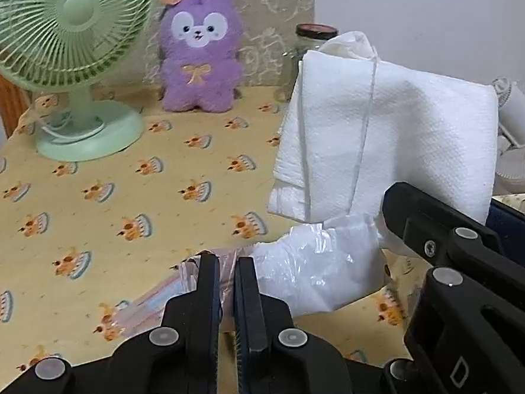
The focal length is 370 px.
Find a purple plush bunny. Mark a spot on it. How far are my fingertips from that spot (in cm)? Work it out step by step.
Where the fingertips would meet: at (220, 265), depth ≈ 13.1 cm
Purple plush bunny: at (197, 59), depth ≈ 55.3 cm
Forward = object depth − fingertip depth = 55.3 − 13.1 = 42.2 cm
Right of the fingertips ≈ -3.7 cm
Down from the fingertips ≈ -20.8 cm
Straight-line distance = √(forward² + right² + down²) = √(42.2² + (-3.7)² + (-20.8)²) = 47.2 cm
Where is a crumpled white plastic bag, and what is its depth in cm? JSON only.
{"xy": [313, 272], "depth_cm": 12.9}
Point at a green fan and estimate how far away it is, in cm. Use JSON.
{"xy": [67, 23], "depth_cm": 33.5}
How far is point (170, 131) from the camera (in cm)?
54.1
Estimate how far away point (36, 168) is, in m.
0.455
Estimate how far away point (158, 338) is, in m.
0.075
